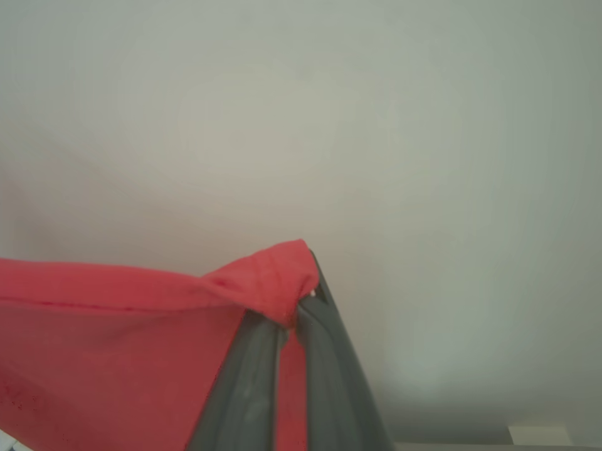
(1) Which one is more in the foreground, pixel x=564, y=39 or pixel x=117, y=238?
Solution: Pixel x=564, y=39.
(2) How far away from the viewer does the plain pale backdrop at x=466, y=125 sit?
Solution: ~205mm.
(3) Compare the depth of pixel x=449, y=77 and pixel x=394, y=185. Which is farther?
Solution: Pixel x=394, y=185.
(4) Need depth of pixel x=238, y=99 from the camera.
Solution: ~221mm.
(5) Please report the distance between the lens and pixel x=332, y=119.
Solution: ~216mm.
(6) Tell me how far into the scene pixel x=364, y=116 sits, measured from the camera.
Solution: ~213mm.
